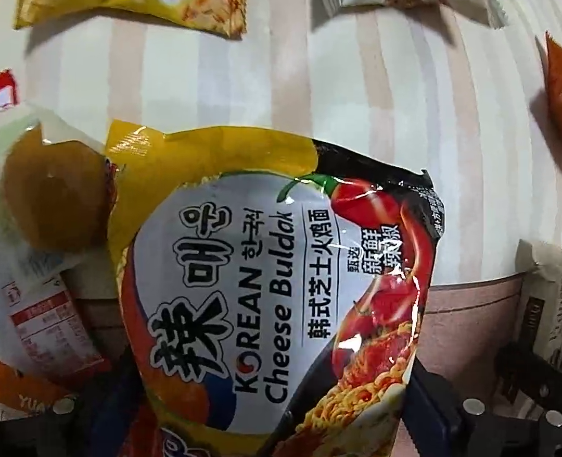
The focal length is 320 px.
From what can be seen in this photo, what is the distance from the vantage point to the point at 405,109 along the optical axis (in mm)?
115

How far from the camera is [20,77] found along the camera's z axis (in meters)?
0.09

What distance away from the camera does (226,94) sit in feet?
0.35

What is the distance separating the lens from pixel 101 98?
0.10 meters
